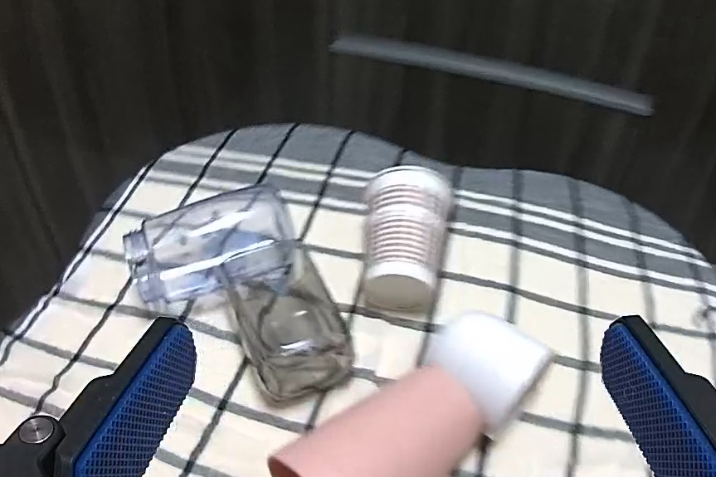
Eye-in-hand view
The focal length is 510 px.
If the striped paper cup near x=402, y=235 and the pink cup near x=382, y=455 were towed in a line straight toward the camera, would the pink cup near x=382, y=455 be in front?
yes
For an observer way out past the striped paper cup near x=402, y=235 and the pink cup near x=382, y=455, facing the camera, which would be the background object, the striped paper cup near x=402, y=235 or the pink cup near x=382, y=455?
the pink cup
Sweeping your eyes across the image from right to left, which do you reach first, the white cup near x=494, y=376 or the pink cup near x=382, y=455?
the white cup
If a grasp were aimed at the exact centre of this view, on which side of the gripper would the white cup near x=494, y=376 be, right or left?
right
